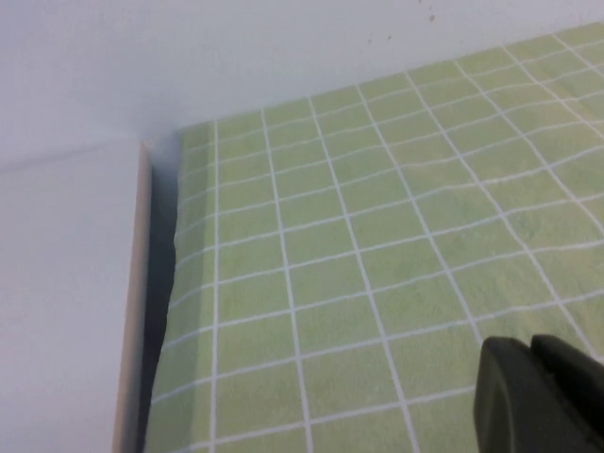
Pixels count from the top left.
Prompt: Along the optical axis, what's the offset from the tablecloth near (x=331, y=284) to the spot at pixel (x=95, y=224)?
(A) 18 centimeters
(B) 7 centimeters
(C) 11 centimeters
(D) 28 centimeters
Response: C

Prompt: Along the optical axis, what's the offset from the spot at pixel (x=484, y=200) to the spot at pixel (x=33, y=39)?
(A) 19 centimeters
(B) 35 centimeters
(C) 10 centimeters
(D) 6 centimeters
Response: C

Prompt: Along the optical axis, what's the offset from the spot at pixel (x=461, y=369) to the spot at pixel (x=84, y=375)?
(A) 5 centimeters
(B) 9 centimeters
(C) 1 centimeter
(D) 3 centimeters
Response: A

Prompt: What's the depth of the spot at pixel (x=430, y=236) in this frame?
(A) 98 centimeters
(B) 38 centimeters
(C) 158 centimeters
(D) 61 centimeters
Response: B

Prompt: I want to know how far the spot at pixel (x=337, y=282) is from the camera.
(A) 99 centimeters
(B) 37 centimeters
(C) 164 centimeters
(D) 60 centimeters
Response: B

